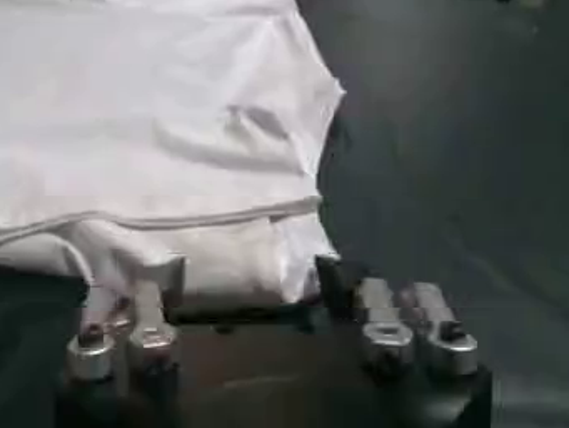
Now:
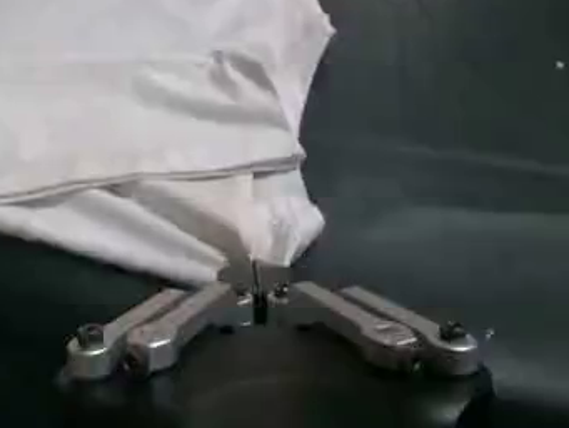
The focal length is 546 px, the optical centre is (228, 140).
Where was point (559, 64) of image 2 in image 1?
out of view
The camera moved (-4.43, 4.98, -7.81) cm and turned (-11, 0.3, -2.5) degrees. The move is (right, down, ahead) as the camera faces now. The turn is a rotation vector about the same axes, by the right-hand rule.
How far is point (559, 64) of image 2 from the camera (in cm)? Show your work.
In image 1: out of view, so can't triangulate
Depth ~ 37.4 cm
